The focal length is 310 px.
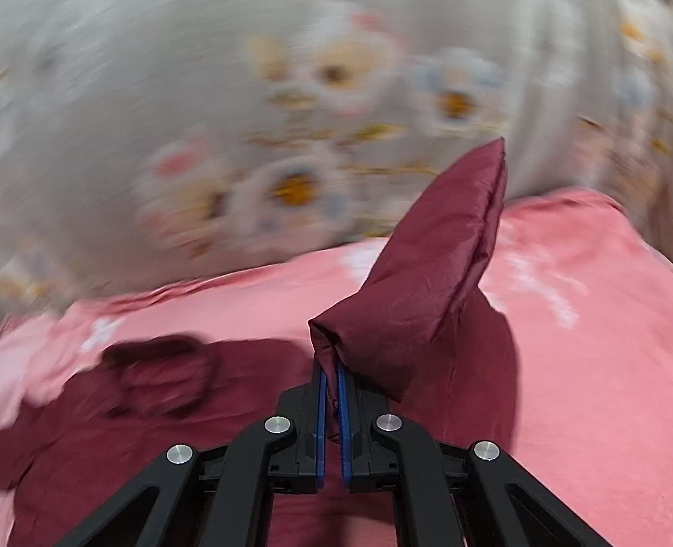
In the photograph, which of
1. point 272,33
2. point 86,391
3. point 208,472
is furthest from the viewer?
point 86,391

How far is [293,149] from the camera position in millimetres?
445

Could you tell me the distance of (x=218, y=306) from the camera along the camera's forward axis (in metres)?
0.514

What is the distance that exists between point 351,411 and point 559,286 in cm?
43.8

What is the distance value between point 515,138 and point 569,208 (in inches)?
6.73

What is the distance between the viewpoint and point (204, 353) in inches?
14.55

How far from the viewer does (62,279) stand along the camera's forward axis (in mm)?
506

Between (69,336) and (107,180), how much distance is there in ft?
1.306

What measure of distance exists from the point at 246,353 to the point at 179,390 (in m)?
0.106

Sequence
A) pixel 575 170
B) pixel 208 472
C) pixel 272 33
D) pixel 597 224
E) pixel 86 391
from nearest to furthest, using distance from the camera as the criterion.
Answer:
pixel 208 472
pixel 272 33
pixel 86 391
pixel 597 224
pixel 575 170

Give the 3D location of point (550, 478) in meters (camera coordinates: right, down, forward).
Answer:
(0.186, 0.174, 0.179)

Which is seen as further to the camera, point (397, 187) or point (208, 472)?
point (397, 187)

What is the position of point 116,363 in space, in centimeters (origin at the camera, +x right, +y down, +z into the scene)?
(-36.4, 14.5, 41.0)

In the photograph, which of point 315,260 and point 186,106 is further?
point 315,260

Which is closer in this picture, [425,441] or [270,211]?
[425,441]

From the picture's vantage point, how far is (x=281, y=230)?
536 millimetres

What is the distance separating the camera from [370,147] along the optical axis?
0.480 meters

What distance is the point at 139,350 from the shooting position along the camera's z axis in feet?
1.343

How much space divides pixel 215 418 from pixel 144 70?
47.2cm

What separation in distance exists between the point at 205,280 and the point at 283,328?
0.230 meters

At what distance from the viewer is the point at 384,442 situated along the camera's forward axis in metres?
0.072

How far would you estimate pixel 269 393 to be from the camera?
321mm

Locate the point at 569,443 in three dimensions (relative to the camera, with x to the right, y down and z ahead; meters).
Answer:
(0.218, 0.154, 0.199)
